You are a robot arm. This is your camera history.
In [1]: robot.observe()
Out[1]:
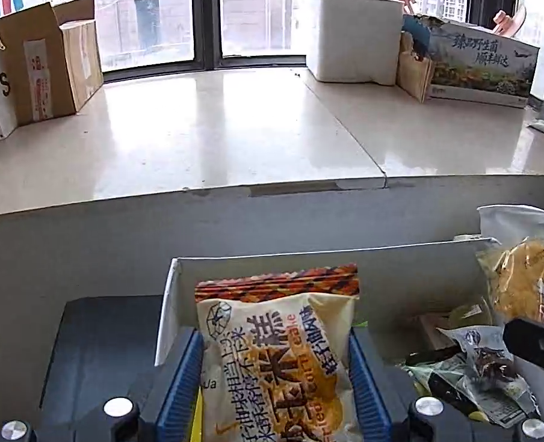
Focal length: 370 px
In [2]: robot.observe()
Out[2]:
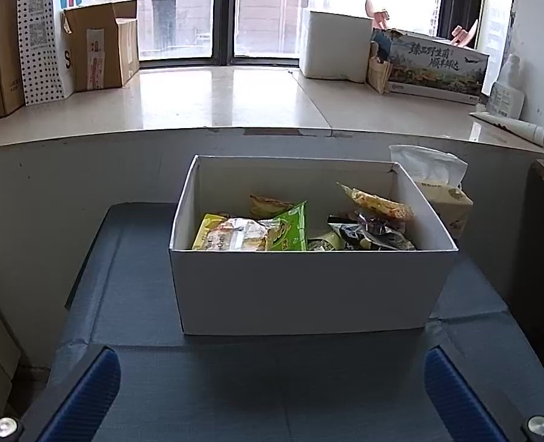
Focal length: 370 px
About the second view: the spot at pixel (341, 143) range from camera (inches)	23.5
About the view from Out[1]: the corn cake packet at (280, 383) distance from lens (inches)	3.9
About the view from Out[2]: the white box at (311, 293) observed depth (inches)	14.2
